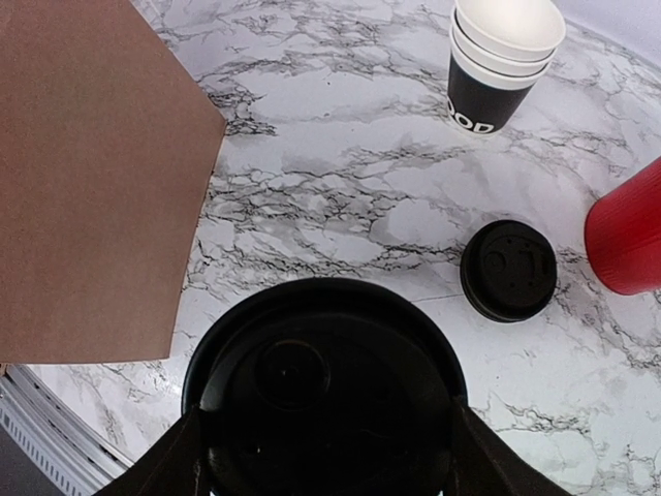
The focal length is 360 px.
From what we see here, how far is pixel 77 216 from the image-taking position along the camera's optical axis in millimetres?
191

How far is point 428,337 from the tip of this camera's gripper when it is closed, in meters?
0.039

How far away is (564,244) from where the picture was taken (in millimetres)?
286

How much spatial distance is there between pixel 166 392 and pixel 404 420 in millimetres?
300

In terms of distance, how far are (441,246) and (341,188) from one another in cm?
10.6

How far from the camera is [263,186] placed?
1.128 ft

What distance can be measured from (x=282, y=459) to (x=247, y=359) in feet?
0.094

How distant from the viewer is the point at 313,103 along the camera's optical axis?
0.359 m

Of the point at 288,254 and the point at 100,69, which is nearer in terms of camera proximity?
the point at 100,69

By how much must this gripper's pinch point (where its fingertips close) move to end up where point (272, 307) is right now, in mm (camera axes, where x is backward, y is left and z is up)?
(-4, 15, 35)

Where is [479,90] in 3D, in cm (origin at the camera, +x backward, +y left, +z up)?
(-24.8, -12.6, 12.4)

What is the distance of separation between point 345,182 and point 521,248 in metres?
0.170

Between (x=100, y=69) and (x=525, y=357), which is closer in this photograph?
(x=100, y=69)

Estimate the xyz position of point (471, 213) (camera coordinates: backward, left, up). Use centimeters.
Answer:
(-30.7, -13.7, 2.9)

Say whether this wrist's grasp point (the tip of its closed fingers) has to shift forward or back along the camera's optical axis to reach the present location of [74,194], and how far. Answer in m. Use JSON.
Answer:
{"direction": "forward", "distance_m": 0.092}

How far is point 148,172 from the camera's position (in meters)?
0.255

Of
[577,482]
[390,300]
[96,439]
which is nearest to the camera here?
[390,300]

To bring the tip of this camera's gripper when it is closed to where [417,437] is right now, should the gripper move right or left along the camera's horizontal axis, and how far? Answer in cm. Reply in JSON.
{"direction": "right", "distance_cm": 2.4}

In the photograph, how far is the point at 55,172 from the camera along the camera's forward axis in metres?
0.166

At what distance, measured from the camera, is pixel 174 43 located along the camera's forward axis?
0.426 m

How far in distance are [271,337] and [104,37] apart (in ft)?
0.717

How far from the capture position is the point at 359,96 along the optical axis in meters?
0.354

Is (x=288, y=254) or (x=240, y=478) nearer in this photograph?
(x=240, y=478)

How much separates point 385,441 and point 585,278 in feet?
0.995

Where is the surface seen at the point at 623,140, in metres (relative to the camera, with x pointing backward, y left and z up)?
(-0.298, -0.350, 0.122)

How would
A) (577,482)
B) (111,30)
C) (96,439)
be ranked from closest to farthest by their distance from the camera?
(111,30)
(577,482)
(96,439)

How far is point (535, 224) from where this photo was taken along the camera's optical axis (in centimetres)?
29.5
